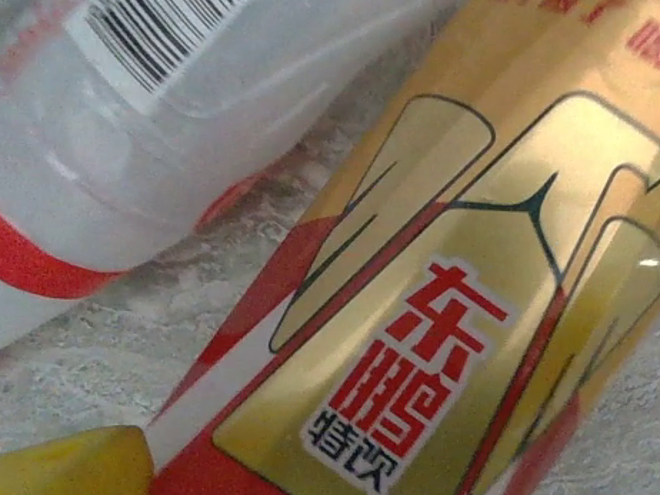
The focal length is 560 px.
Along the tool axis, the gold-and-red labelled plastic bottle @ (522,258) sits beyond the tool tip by 0.7 cm.
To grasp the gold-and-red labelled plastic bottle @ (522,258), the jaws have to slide right.
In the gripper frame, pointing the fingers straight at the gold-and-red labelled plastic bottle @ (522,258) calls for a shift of 1.5 cm right and 3.3 cm up.
